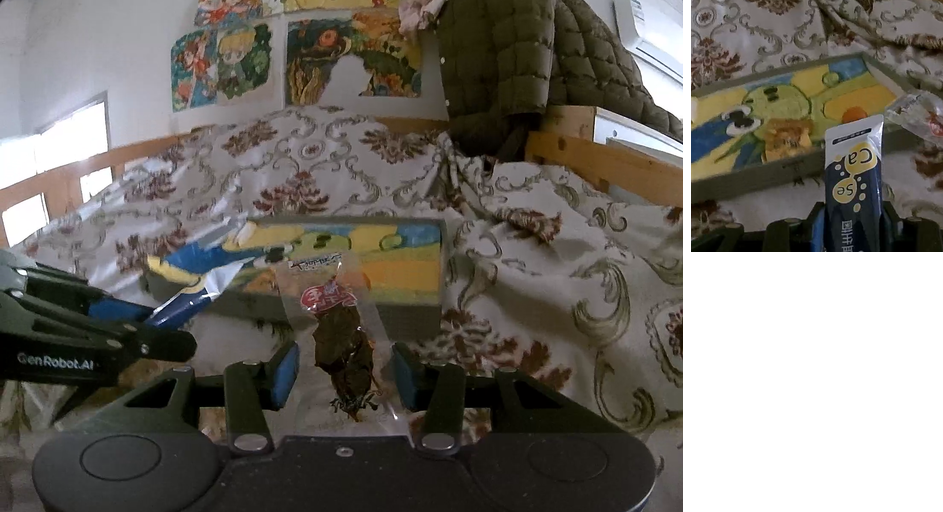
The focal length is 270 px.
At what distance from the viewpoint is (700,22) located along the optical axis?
2.025 feet

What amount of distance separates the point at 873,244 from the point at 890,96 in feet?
1.050

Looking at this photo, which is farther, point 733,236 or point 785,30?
point 785,30

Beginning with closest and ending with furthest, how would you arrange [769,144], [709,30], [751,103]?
[769,144] → [751,103] → [709,30]

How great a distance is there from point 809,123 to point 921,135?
20.0 cm

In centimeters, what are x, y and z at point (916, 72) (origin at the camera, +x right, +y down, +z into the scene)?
(15.6, -8.7, 40.3)

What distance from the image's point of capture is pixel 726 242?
0.270 feet

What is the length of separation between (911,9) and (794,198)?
1.652ft

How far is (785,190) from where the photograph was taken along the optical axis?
287 millimetres

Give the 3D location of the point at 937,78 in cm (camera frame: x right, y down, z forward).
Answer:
(17.9, -7.4, 37.5)

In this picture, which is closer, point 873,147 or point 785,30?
point 873,147

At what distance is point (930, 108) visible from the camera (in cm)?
20.3

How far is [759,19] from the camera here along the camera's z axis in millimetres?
653

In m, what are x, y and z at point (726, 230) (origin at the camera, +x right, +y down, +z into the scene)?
(-0.035, 0.038, 0.091)

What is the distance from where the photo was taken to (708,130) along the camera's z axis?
0.392 meters

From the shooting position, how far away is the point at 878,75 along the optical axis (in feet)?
1.477

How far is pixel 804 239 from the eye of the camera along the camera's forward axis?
0.314 ft

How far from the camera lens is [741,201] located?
278 millimetres

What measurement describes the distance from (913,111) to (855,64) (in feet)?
1.010

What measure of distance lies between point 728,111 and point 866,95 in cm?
22.6

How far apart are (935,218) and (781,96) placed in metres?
0.310

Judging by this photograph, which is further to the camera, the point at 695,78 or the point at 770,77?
the point at 695,78

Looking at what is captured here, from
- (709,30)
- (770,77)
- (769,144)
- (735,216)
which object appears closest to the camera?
(735,216)
